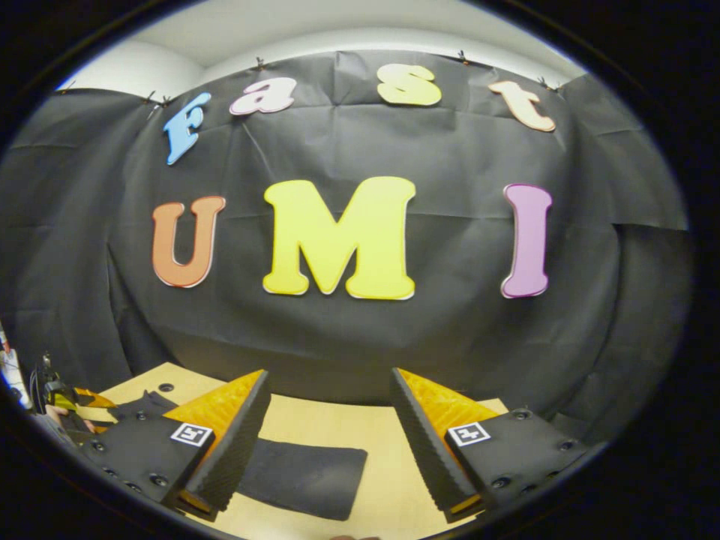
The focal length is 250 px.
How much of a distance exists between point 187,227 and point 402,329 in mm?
723

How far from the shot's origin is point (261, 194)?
0.59 metres

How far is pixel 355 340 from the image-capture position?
1.883ft

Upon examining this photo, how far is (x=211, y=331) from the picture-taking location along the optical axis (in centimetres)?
59.7

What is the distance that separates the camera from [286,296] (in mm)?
585

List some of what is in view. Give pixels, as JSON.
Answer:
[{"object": "jeans", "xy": [307, 476]}]

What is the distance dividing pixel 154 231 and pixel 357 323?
0.76 metres

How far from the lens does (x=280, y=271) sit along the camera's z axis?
23.16 inches

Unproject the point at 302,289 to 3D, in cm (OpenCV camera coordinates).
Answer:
(-14.2, 5.6, 58.4)

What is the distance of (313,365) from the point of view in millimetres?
582

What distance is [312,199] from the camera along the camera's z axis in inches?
22.73

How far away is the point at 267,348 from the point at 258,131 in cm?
74.3

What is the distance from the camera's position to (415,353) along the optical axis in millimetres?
573

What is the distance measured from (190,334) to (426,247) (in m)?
0.76

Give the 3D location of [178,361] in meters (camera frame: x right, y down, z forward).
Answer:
(-0.631, 0.370, 0.613)
